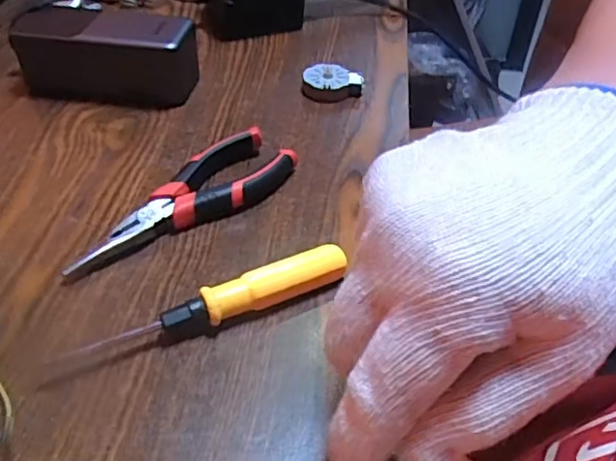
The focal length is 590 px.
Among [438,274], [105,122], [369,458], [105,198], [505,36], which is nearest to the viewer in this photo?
[438,274]

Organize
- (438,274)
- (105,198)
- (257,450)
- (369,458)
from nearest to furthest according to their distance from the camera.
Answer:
(438,274) → (369,458) → (257,450) → (105,198)

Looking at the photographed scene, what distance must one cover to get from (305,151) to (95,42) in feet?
0.570

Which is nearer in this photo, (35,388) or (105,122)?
(35,388)

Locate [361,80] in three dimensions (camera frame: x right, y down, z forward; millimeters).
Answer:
(43, -119, 474)

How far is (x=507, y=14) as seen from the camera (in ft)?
5.502

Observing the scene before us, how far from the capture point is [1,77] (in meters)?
0.478

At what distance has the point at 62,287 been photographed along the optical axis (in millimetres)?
325

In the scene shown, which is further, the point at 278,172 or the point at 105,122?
the point at 105,122

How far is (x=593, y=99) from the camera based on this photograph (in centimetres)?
21.4

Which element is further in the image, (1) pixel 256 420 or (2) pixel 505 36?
(2) pixel 505 36

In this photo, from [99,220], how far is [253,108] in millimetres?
154

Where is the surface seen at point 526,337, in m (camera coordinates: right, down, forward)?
(0.068, 0.034, 0.186)

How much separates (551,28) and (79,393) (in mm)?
780

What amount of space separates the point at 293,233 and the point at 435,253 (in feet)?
0.627

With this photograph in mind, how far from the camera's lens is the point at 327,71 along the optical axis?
1.564ft

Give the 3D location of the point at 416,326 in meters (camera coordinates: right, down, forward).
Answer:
(0.033, 0.029, 0.178)

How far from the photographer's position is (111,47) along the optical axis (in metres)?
0.437

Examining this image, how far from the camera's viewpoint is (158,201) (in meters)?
0.357

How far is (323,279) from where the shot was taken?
1.061ft

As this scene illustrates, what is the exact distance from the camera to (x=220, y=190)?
365 millimetres

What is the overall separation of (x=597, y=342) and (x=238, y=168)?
0.273 m

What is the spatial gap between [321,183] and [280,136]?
2.41 inches
